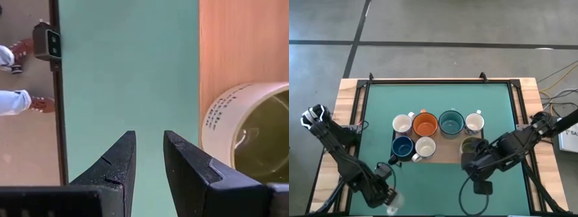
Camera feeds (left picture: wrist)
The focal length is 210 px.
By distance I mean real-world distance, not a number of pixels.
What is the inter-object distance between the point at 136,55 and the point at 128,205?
1.065 feet

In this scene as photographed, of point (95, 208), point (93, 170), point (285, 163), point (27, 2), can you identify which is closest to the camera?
point (95, 208)

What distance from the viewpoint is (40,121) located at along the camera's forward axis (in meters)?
1.206

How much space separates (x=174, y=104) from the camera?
0.370 m

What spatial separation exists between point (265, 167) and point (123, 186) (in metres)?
0.223

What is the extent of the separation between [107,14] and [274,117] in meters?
0.300

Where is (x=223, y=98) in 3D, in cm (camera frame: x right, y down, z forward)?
(7.3, -1.0, 20.3)

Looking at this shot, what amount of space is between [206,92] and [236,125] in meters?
0.086

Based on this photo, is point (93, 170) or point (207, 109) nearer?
point (93, 170)

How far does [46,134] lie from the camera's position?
121.2 cm

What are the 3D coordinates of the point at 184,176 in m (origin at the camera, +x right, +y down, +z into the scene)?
(0.015, 0.025, 0.079)

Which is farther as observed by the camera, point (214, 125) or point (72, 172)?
point (72, 172)

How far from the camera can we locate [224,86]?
0.738ft

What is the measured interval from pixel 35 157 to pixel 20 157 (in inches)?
3.96

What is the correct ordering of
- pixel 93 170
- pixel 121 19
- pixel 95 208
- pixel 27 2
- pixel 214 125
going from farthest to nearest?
pixel 27 2 > pixel 121 19 > pixel 214 125 > pixel 93 170 > pixel 95 208

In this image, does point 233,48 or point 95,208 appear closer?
point 95,208

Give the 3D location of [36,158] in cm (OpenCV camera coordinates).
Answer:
(-63.9, 29.2, 122.7)

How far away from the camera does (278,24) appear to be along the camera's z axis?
0.715ft

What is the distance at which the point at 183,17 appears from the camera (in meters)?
0.360

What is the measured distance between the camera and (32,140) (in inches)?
48.04

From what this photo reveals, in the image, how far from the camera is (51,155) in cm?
122.1

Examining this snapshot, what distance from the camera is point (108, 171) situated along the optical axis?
0.213ft

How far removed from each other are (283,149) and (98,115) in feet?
0.902
